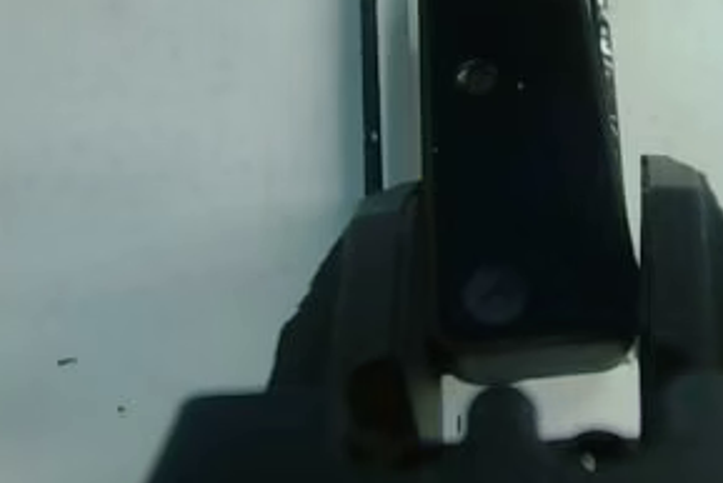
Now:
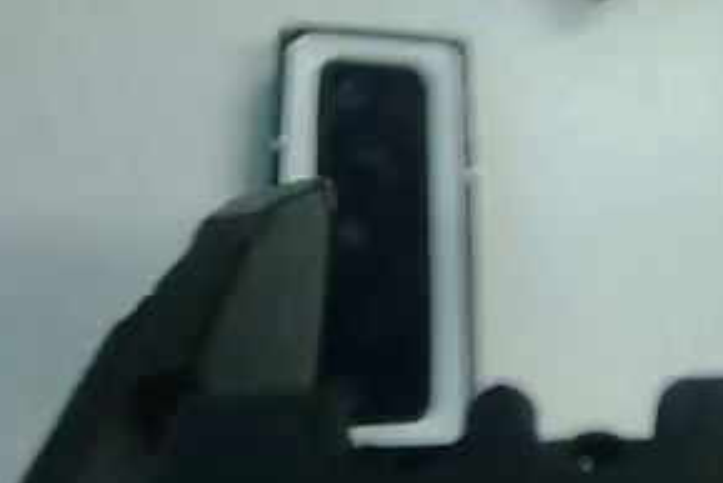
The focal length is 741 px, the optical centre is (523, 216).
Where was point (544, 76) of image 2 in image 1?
out of view
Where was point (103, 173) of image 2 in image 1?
[184, 46]
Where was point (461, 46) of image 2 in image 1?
out of view
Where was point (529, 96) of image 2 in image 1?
out of view
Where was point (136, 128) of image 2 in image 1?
out of view
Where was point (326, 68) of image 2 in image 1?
out of view
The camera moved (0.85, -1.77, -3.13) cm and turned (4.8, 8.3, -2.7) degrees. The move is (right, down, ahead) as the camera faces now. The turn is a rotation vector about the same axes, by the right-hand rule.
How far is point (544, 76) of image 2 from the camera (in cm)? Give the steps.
Same point in image 1: out of view, so can't triangulate
Depth by eye: about 22.6 cm
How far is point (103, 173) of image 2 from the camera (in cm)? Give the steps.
Same point in image 1: (184, 46)
Lens distortion: small
Without the rotation = (184, 46) rotated by (-4.8, -8.3, 2.7) degrees = (59, 80)
Disparity in y = 80 - 173 = -93 px
Pixels from centre = 80 - 216 = -136 px
Depth = (focal length * move down - pixels from centre * move ahead) / disparity = (741 * (-1.77) - (-136) * (-3.13)) / (-93) = (-1311.57 - 425.68) / (-93) = -1737.25 / (-93) = 18.7 cm
